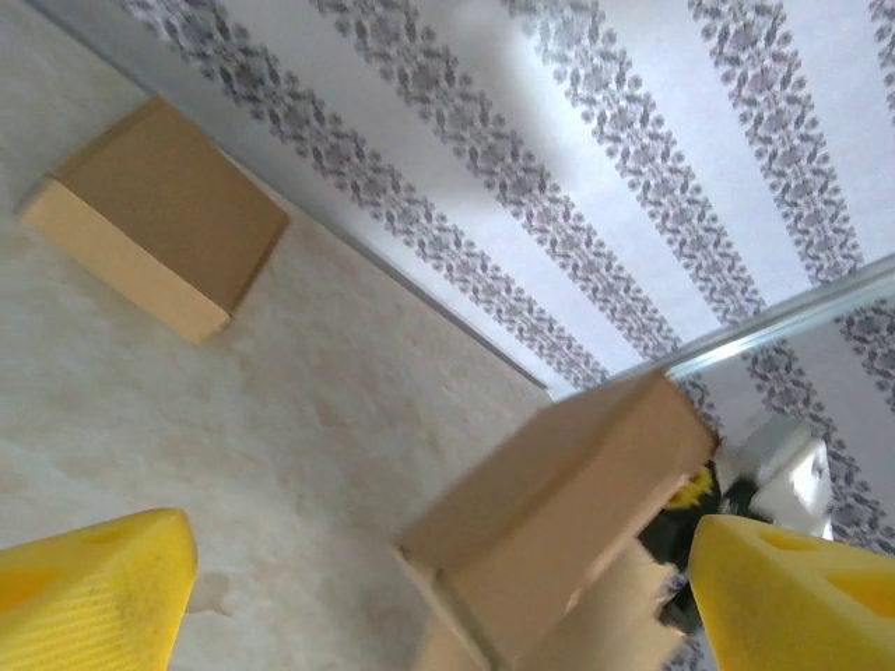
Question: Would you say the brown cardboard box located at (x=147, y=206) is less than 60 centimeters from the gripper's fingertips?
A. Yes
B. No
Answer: A

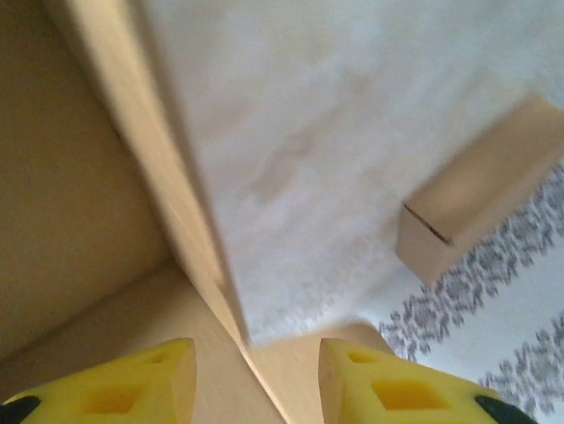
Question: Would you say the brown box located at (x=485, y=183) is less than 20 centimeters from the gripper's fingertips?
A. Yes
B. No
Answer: B

